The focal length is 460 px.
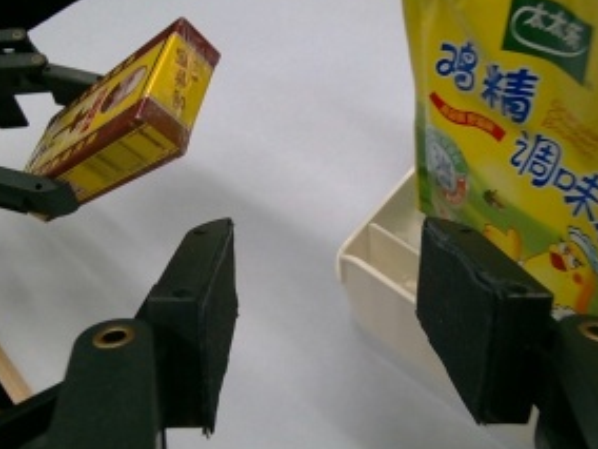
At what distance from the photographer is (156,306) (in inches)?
2.66

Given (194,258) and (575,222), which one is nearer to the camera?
(194,258)

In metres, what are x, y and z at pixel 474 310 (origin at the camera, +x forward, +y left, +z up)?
(0.077, -0.029, -0.014)

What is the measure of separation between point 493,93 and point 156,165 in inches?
5.25

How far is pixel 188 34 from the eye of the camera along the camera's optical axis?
0.630 ft

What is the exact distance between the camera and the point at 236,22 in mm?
499

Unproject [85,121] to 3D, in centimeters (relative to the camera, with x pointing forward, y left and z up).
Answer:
(20.5, 9.7, 4.7)

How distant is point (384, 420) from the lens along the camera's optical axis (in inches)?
9.63

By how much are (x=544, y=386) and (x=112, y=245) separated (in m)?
0.324

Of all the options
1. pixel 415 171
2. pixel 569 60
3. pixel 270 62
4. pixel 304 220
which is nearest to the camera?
pixel 569 60

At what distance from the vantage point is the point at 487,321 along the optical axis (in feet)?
0.240

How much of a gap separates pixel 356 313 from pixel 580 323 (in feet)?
0.619

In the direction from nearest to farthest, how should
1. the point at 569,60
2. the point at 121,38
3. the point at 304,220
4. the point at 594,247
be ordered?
the point at 569,60 → the point at 594,247 → the point at 304,220 → the point at 121,38

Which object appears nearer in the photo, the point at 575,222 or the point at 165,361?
the point at 165,361

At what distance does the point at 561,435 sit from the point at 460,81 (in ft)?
0.497

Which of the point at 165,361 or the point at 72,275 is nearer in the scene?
the point at 165,361

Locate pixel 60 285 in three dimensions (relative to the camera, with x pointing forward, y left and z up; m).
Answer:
(0.328, 0.174, -0.044)

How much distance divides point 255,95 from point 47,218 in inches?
9.57

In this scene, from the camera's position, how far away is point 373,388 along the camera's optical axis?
255mm

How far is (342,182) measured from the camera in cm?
34.5

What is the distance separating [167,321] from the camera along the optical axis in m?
0.068

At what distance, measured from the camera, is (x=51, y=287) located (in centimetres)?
32.8

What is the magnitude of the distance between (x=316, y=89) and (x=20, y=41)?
0.784 feet
